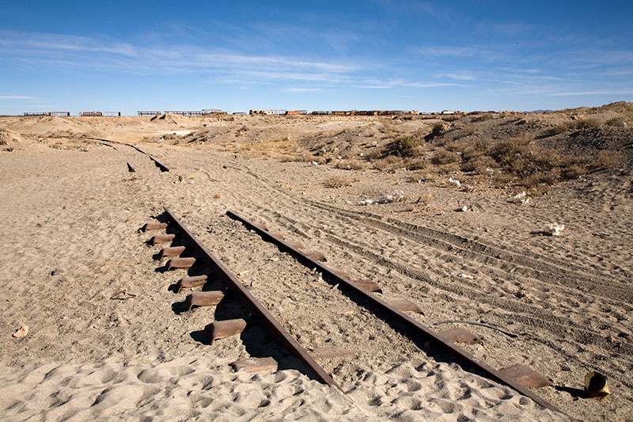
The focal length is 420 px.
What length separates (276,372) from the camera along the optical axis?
3797 millimetres

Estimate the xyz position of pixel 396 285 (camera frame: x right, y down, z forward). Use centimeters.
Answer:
(121, 112, 629)

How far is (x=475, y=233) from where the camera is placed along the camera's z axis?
8.92 m

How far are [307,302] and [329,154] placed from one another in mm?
20815

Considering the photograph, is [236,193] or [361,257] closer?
[361,257]

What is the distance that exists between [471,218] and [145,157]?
67.3ft

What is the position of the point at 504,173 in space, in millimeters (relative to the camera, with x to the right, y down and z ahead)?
(6923, -1370, 15328)

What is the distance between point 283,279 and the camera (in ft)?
20.4

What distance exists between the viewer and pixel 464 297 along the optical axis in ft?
19.2

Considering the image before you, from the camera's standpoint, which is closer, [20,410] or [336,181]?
[20,410]

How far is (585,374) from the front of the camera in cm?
400

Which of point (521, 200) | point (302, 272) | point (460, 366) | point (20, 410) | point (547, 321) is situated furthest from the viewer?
point (521, 200)

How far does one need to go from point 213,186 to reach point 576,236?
11123 mm

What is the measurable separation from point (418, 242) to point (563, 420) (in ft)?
17.7

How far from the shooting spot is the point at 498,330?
191 inches

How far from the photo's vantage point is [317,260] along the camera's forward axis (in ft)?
23.6

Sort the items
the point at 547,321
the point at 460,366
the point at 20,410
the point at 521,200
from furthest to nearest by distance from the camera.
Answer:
the point at 521,200
the point at 547,321
the point at 460,366
the point at 20,410

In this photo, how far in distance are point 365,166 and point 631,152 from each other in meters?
10.0

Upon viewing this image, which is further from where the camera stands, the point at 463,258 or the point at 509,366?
the point at 463,258

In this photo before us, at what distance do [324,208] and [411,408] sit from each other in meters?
8.69

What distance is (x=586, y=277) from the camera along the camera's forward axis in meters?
6.42

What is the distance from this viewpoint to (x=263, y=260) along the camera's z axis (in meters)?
7.05

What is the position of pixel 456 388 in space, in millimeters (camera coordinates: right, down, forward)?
(1204, 1527, 3586)
